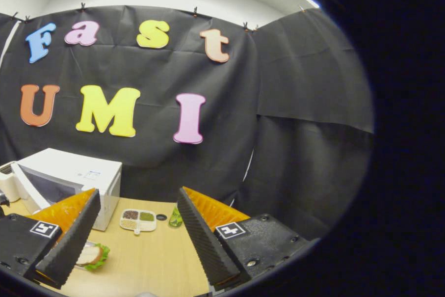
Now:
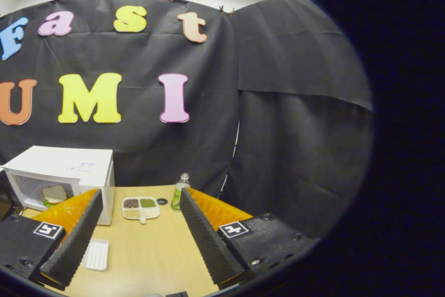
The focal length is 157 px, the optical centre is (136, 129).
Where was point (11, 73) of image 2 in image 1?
[37, 76]
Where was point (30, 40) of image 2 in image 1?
[56, 46]
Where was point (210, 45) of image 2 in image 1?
[232, 65]
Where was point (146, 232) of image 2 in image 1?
[138, 243]
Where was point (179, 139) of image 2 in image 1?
[190, 160]
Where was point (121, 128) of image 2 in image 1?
[135, 143]
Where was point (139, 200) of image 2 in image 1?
[139, 213]
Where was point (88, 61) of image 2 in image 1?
[110, 74]
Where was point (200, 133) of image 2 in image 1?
[212, 155]
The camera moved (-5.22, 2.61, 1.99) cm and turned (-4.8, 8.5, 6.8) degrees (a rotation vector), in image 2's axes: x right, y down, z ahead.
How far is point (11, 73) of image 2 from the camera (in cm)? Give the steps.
Same point in image 1: (37, 76)
Lens distortion: too large to triangulate
Depth ≈ 69.0 cm
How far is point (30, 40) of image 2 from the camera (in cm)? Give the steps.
Same point in image 1: (56, 46)
Lens distortion: too large to triangulate
Depth ≈ 65.3 cm
